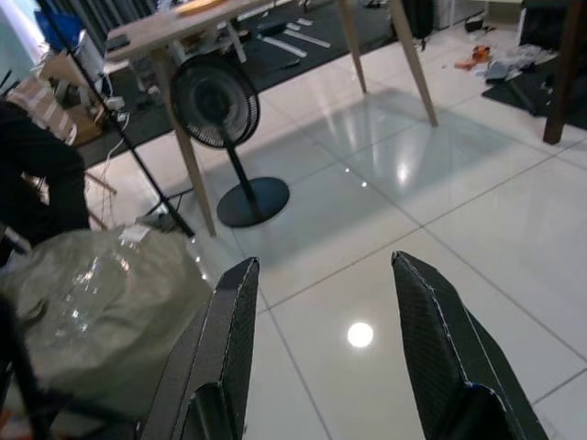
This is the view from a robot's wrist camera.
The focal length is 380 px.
What depth does the camera see pixel 437,413 at in inches?
Answer: approximately 3.0 inches
What depth does the camera see pixel 148,37 at in inches?
Answer: approximately 41.6 inches
What depth does the camera see pixel 137,346 at in inches?
Answer: approximately 28.0 inches
